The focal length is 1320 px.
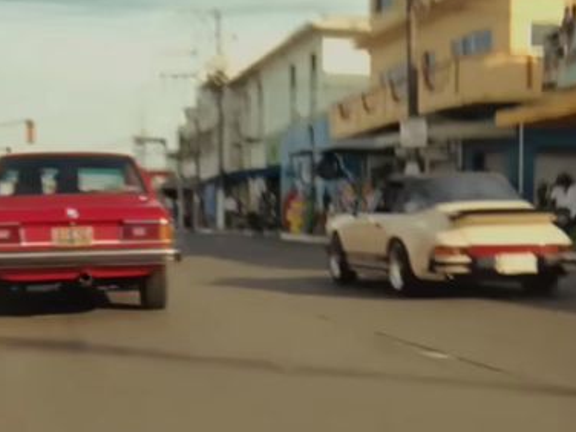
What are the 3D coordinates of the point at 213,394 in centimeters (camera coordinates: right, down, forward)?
(-43, 104, 765)

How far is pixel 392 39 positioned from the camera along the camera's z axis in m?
47.6

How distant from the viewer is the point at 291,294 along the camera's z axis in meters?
16.6

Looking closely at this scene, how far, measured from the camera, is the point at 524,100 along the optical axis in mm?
35448

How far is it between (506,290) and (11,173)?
651 centimetres

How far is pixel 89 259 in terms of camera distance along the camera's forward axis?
41.3 feet

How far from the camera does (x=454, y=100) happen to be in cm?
3762

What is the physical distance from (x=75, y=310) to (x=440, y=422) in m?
8.06

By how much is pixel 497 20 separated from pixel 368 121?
326 inches

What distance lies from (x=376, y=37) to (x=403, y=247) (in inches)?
1338

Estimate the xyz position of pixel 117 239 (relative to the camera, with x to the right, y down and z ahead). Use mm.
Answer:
(-1635, 238, 12736)

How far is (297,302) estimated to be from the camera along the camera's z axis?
597 inches

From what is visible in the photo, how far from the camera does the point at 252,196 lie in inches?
2834

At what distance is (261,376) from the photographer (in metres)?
8.44

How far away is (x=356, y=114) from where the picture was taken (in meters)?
47.2

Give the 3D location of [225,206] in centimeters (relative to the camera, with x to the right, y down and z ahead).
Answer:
(-369, -53, 7951)

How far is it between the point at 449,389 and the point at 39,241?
19.5ft
